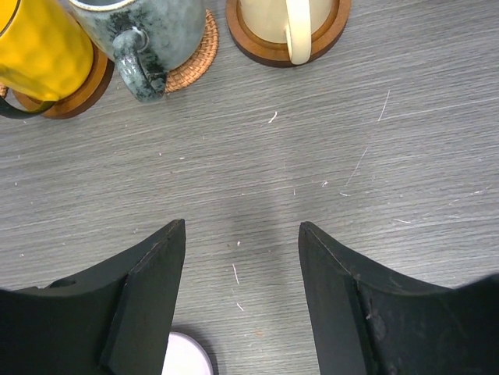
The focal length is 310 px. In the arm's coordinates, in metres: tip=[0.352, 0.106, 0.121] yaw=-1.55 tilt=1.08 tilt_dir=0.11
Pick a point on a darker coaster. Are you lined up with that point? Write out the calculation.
Darker coaster: at (269, 54)
Going straight down, the gripper lands at: (265, 237)
Gap right in the picture ≈ 0.008 m
Gap up in the picture ≈ 0.156 m
Picture right, in the arm's axes = (cos(yaw), sin(yaw)) = (cos(-1.55), sin(-1.55)) = (0.021, -1.000)
Picture up, in the arm's axes = (-sin(yaw), cos(yaw)) = (1.000, 0.021)
Move = gap right × picture right + gap up × picture up = 0.008 × (0.021, -1.000) + 0.156 × (1.000, 0.021) = (0.156, -0.005) m
Target = tip + move = (0.352, 0.106) + (0.156, -0.005) = (0.508, 0.101) m
Length of the move = √(0.156² + (-0.005)²) = 0.156 m
Lined up (within 0.02 m)? 0.156 ≥ 0.02, so no
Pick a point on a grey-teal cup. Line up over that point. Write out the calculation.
Grey-teal cup: at (150, 37)
Going straight down, the gripper lands at: (265, 237)
Gap right in the picture ≈ -0.072 m
Gap up in the picture ≈ 0.139 m
Picture right, in the arm's axes = (cos(yaw), sin(yaw)) = (cos(-1.55), sin(-1.55)) = (0.021, -1.000)
Picture up, in the arm's axes = (-sin(yaw), cos(yaw)) = (1.000, 0.021)
Move = gap right × picture right + gap up × picture up = -0.072 × (0.021, -1.000) + 0.139 × (1.000, 0.021) = (0.137, 0.075) m
Target = tip + move = (0.352, 0.106) + (0.137, 0.075) = (0.489, 0.181) m
Length of the move = √(0.137² + 0.075²) = 0.156 m
Lined up already (within 0.02 m)? 0.156 ≥ 0.02, so no
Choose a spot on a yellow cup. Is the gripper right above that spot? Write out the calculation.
Yellow cup: at (45, 48)
Going straight down, the gripper lands at: (265, 237)
Gap right in the picture ≈ -0.163 m
Gap up in the picture ≈ 0.144 m
Picture right, in the arm's axes = (cos(yaw), sin(yaw)) = (cos(-1.55), sin(-1.55)) = (0.021, -1.000)
Picture up, in the arm's axes = (-sin(yaw), cos(yaw)) = (1.000, 0.021)
Move = gap right × picture right + gap up × picture up = -0.163 × (0.021, -1.000) + 0.144 × (1.000, 0.021) = (0.141, 0.166) m
Target = tip + move = (0.352, 0.106) + (0.141, 0.166) = (0.493, 0.272) m
Length of the move = √(0.141² + 0.166²) = 0.218 m
Lined up (within 0.02 m)? 0.218 ≥ 0.02, so no
